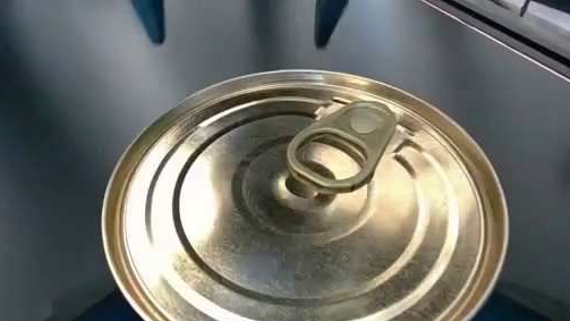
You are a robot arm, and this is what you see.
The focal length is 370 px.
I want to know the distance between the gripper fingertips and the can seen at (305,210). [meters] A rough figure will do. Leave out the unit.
0.03
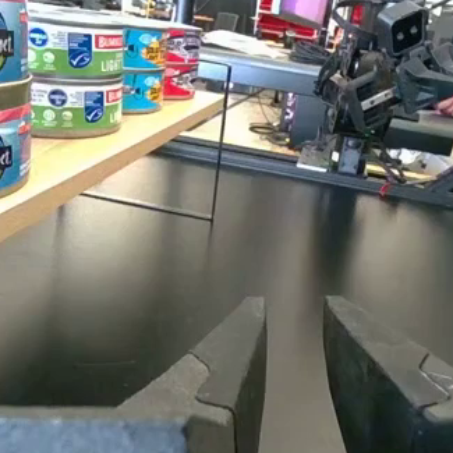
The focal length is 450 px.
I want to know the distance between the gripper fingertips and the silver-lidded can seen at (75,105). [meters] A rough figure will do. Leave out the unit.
0.21
